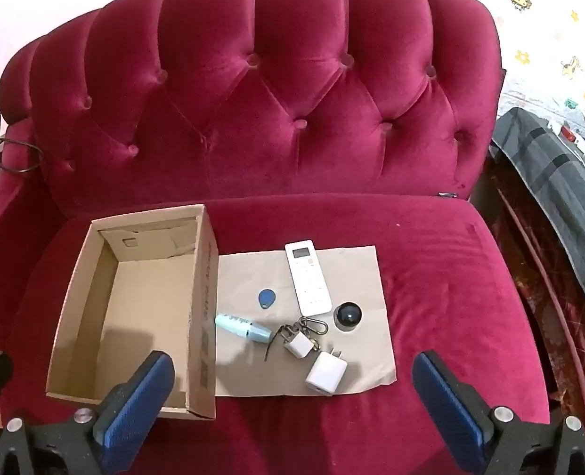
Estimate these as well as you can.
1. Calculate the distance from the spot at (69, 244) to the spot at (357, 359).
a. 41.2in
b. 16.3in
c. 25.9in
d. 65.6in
c. 25.9in
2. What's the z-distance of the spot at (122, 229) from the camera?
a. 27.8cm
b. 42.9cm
b. 42.9cm
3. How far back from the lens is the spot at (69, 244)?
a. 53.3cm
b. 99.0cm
a. 53.3cm
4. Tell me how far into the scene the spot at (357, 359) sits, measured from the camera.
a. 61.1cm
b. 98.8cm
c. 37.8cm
c. 37.8cm
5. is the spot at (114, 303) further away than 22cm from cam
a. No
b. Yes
b. Yes
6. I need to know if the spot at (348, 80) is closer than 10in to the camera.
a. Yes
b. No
b. No
